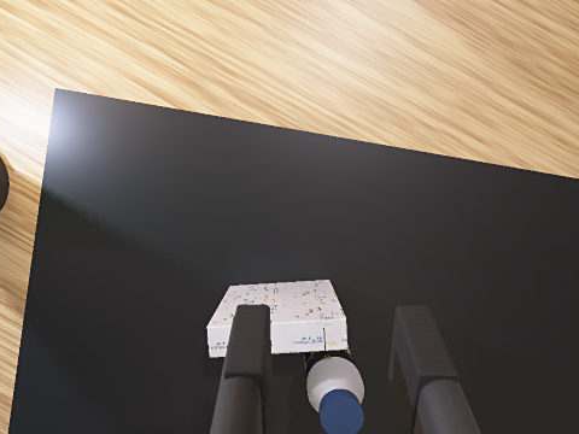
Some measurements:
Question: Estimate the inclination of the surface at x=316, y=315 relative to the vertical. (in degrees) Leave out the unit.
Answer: 1

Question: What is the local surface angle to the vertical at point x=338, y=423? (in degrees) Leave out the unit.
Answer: 90

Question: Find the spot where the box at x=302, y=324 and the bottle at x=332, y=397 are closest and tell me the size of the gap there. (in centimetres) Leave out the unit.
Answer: 2.4

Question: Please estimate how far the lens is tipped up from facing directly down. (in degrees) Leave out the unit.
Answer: 4

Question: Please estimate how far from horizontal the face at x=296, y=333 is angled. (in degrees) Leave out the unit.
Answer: 0

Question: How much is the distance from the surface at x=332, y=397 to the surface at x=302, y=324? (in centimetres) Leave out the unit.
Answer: 5.5

